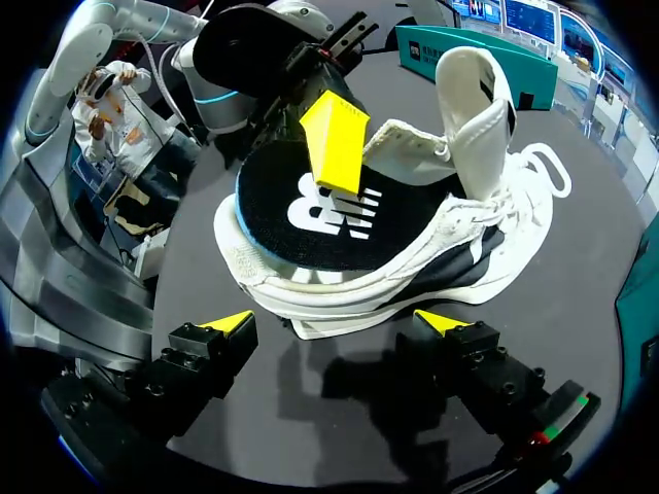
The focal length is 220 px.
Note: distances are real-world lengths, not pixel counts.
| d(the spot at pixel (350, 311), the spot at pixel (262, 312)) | 114 millimetres |
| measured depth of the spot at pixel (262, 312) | 199 millimetres |
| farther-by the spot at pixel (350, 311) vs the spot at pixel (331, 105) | 42 millimetres |
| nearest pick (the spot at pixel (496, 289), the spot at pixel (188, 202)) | the spot at pixel (496, 289) |
